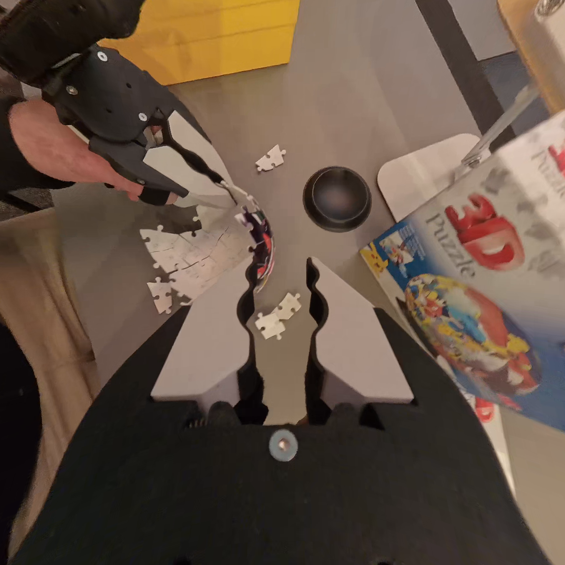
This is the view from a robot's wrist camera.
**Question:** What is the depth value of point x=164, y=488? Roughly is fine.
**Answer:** Point x=164, y=488 sits about 4 cm away.

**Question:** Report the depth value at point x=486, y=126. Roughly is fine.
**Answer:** It's roughly 34 cm from the lens.

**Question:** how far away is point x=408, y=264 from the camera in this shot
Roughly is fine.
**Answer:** I'd estimate 23 cm.

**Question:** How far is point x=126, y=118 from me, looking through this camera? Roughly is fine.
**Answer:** 18 cm from the camera.

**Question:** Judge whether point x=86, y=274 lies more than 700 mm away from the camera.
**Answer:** no

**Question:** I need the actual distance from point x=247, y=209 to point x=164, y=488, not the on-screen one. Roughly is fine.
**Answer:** Looks like 22 cm.

